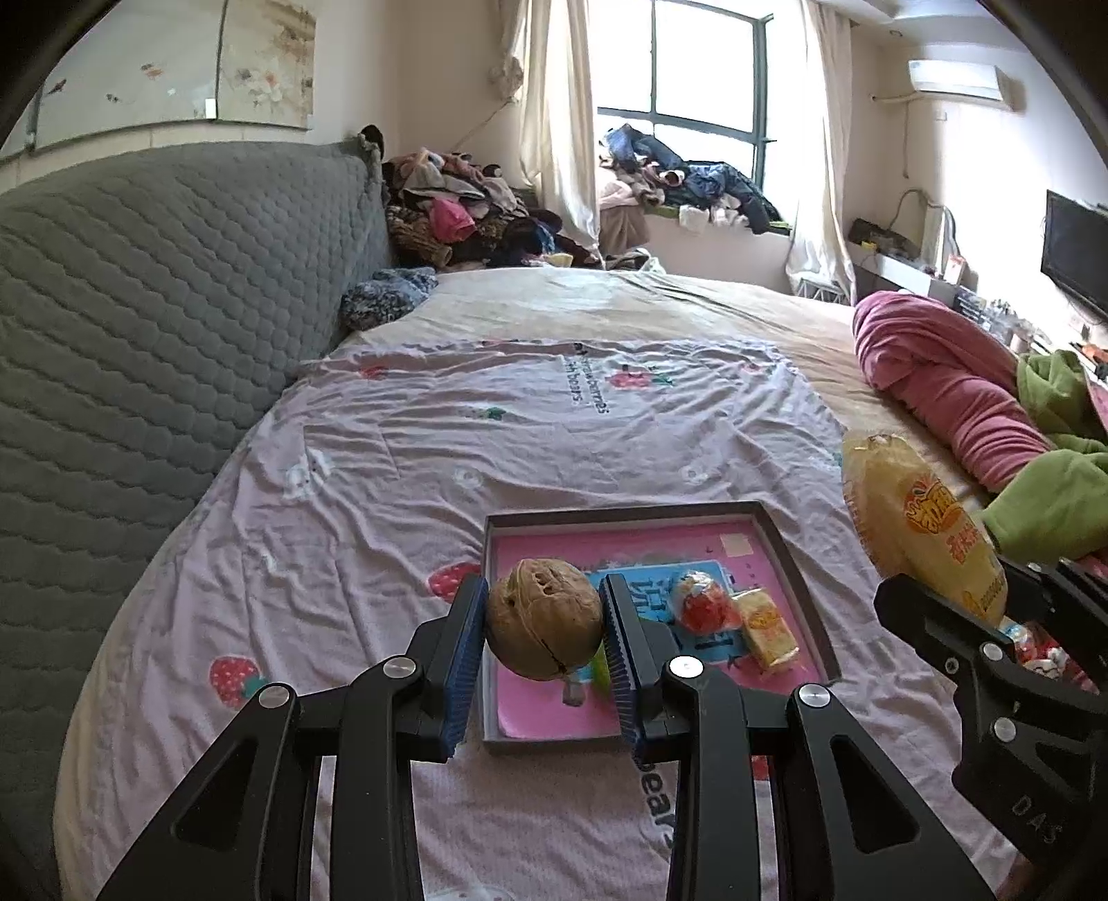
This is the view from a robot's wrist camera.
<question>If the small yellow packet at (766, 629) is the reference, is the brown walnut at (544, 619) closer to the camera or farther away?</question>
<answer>closer</answer>
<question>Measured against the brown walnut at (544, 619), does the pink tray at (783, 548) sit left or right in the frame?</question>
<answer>right</answer>
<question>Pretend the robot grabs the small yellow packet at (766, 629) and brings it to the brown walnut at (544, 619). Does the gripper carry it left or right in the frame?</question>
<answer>left</answer>
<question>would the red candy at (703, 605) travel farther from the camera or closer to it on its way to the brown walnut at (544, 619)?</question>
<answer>closer</answer>
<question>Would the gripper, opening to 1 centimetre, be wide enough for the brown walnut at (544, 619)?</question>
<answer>no</answer>
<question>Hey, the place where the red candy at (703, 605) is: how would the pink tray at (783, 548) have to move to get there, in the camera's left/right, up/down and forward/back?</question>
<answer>left 11.8 centimetres / down 3.0 centimetres / back 7.0 centimetres</answer>
